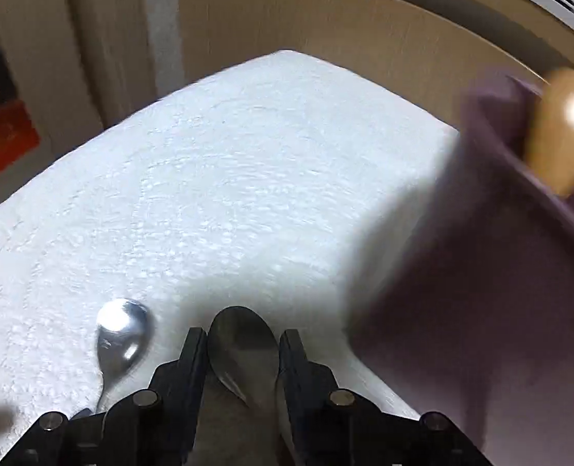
Find the depth of point x=431, y=386. Answer in a sentence.
I'd say 9.3 centimetres.
Roughly how much farther back than point x=433, y=301 is point x=223, y=145? Answer in a sentence.
Depth difference is 11.9 centimetres.
Say how far point x=116, y=319 is from point x=170, y=281. Tell me briefly.
Close to 3.1 centimetres.
Calculate the distance from point x=247, y=301 to point x=223, y=145. Answer in a sentence.
It's about 10.6 centimetres.
Give the depth of point x=247, y=301 relative to the camera. Tell me briefly.
Maybe 13.6 centimetres.
How far would I have to move to get from point x=399, y=319 to point x=433, y=301 in a straight line? Answer in a sentence.
I'd say 2.0 centimetres.
